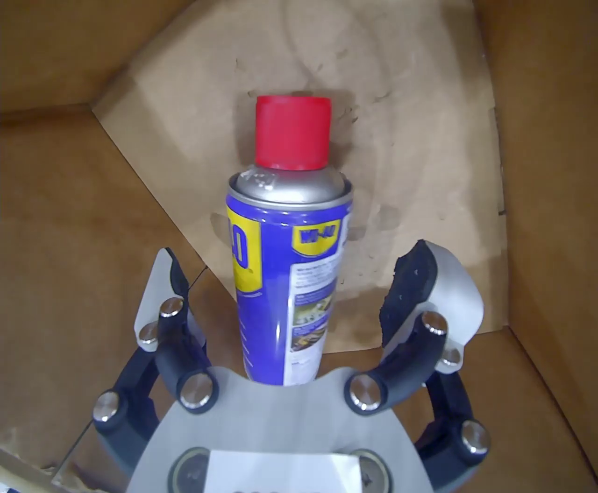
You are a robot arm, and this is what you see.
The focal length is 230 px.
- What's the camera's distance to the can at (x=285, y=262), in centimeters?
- 9.1 cm.
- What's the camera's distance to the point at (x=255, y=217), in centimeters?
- 8.4 cm.
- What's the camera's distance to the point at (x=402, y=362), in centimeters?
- 6.3 cm.
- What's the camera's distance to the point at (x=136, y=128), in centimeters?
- 14.1 cm.
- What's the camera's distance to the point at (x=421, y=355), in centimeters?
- 6.3 cm.
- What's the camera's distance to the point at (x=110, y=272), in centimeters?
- 12.4 cm.
